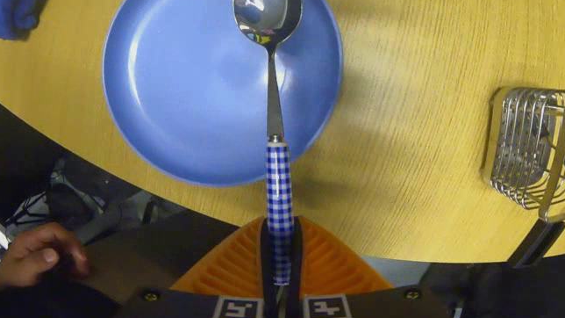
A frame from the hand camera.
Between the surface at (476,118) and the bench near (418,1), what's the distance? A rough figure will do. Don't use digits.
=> Thirteen centimetres.
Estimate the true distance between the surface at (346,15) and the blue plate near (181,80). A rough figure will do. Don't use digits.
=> Fifteen centimetres.
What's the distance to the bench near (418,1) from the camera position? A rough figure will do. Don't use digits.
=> Eighteen centimetres.
